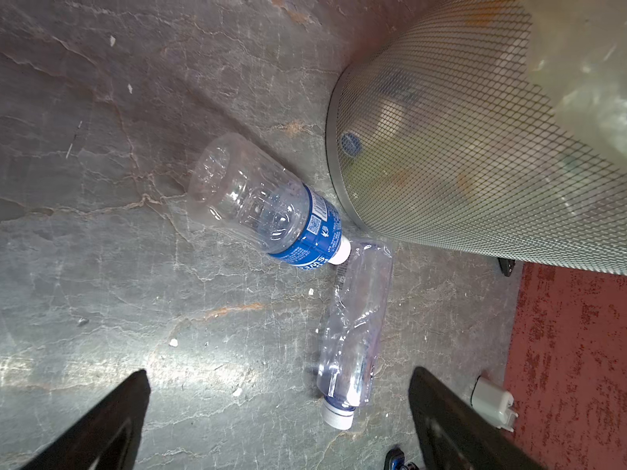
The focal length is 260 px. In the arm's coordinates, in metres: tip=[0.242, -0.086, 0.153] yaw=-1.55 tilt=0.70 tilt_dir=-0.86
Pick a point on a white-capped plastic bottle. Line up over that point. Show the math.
White-capped plastic bottle: pixel (350, 335)
Where the gripper would land: (183, 292)
Error right in the picture ≈ 0.149 m
Error up in the picture ≈ -0.053 m
Picture right, in the arm's axes = (cos(yaw), sin(yaw)) = (cos(-1.55), sin(-1.55)) = (0.021, -1.000)
Picture up, in the arm's axes = (-sin(yaw), cos(yaw)) = (1.000, 0.021)
Move = error right · picture right + error up · picture up = 0.149 · (0.021, -1.000) + (-0.053) · (1.000, 0.021) = (-0.050, -0.150) m
Goal = tip + move = (0.242, -0.086) + (-0.050, -0.150) = (0.192, -0.236) m
Length of the move = √((-0.050)² + (-0.150)²) = 0.158 m
Lined up already (within 0.02 m)? 0.158 ≥ 0.02, so no
